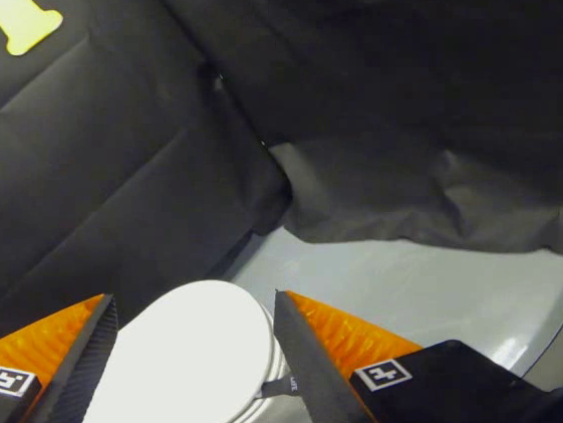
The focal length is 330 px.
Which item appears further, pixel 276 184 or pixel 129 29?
pixel 276 184

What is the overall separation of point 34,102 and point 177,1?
45.7cm

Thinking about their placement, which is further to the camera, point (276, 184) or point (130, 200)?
point (276, 184)

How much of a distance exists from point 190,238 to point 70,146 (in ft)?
1.38

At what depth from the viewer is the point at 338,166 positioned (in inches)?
33.45

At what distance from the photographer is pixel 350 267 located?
2.638 ft

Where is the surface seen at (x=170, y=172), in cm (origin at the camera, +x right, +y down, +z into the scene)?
(-27.8, -11.1, 78.5)

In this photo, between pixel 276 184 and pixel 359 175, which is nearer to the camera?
pixel 359 175

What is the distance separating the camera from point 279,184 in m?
1.04

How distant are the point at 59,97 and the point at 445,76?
0.80 metres

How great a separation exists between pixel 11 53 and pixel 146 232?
622mm

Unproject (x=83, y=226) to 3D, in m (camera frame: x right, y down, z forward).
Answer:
(-0.465, 0.054, 0.686)

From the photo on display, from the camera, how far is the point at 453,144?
0.59 meters

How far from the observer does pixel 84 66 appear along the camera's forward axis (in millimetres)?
588

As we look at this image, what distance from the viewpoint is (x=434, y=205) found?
70.1cm

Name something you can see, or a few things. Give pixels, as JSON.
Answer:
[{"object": "toilet lid", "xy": [178, 367]}, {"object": "small strap", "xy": [278, 387]}]

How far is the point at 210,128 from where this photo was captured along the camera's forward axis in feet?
2.68

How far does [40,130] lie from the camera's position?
570 mm
